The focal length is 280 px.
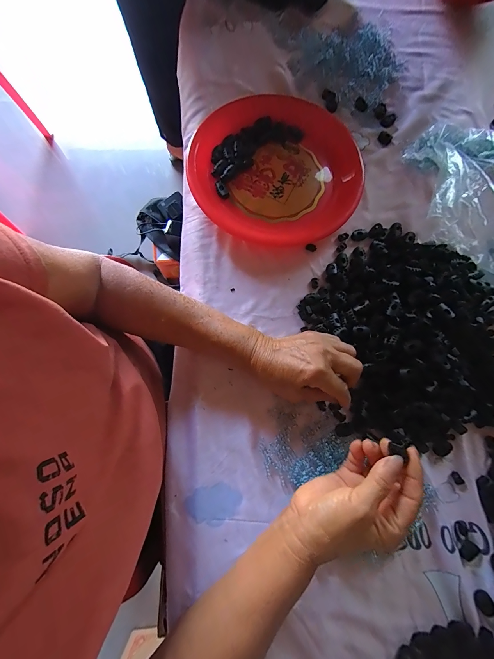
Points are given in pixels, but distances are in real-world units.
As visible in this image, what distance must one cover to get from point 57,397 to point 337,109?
1.877 ft

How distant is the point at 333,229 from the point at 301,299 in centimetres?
11.1

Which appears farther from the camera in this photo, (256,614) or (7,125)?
(7,125)

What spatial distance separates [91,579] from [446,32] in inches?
36.69

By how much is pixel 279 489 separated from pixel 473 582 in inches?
9.73

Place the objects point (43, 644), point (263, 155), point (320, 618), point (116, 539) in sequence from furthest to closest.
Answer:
point (263, 155) → point (320, 618) → point (116, 539) → point (43, 644)

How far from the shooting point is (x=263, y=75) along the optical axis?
0.477 meters

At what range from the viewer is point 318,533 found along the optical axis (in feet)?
0.815

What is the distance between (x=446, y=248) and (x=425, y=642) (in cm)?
48.6

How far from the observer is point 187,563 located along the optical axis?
1.086 ft

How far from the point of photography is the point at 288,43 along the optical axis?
48.2cm

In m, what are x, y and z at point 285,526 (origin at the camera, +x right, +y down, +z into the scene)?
(0.038, 0.195, 0.274)

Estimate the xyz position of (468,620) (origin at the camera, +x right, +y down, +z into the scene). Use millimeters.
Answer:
(254, 332, 317)

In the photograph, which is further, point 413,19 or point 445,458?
point 413,19

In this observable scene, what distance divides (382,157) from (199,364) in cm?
44.0

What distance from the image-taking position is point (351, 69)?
18.34 inches

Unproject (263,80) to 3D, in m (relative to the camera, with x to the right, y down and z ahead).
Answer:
(0.029, -0.428, 0.477)

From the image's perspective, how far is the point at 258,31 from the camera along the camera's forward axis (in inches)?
19.43

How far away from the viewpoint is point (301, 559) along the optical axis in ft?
0.822

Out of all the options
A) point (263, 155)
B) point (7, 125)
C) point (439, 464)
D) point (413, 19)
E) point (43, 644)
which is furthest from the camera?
point (7, 125)

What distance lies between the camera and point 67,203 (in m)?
1.126

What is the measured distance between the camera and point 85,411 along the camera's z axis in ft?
0.816

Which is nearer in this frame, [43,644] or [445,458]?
[43,644]
